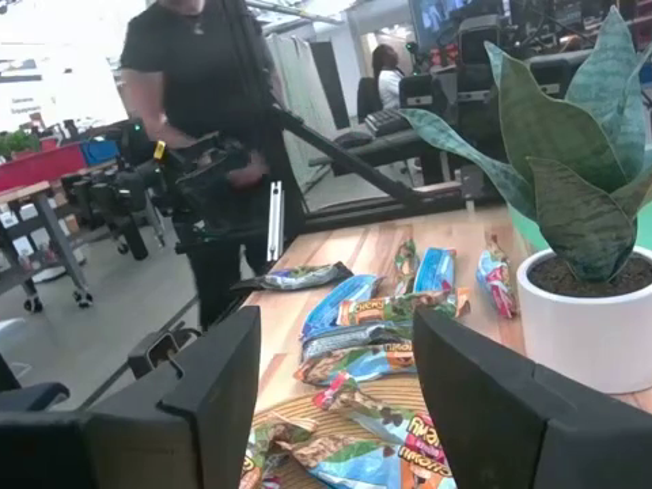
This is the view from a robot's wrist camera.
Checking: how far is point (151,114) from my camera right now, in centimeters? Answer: 85.0 cm
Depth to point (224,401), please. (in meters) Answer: 0.071 m
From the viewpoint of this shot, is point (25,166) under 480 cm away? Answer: yep
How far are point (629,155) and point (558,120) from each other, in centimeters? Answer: 4.1 cm
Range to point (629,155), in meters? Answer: 0.242 m
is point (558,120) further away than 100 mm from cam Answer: yep
